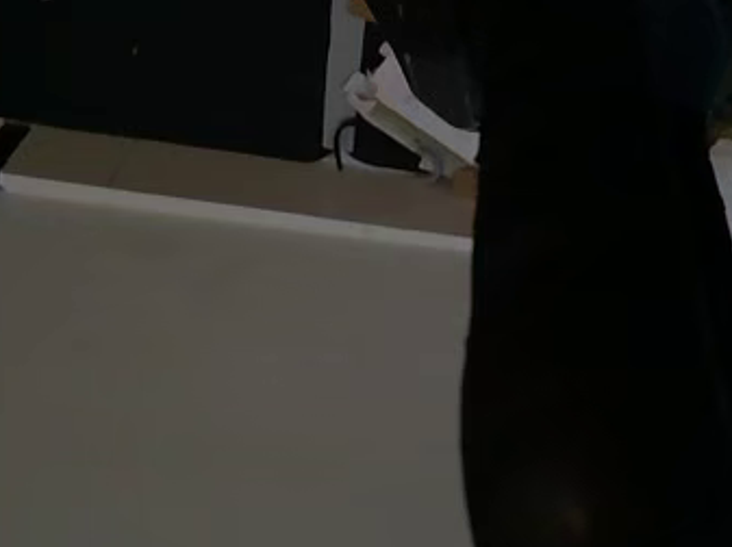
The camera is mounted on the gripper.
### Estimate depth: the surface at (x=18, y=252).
86.6 centimetres

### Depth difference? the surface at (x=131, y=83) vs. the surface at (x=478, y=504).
86.9 centimetres

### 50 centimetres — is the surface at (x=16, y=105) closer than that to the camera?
no

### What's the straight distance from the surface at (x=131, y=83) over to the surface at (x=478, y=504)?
93.2 centimetres

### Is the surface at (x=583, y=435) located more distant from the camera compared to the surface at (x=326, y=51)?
no

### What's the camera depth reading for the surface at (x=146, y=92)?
94.4 centimetres

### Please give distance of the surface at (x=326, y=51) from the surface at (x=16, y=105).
35.5 centimetres

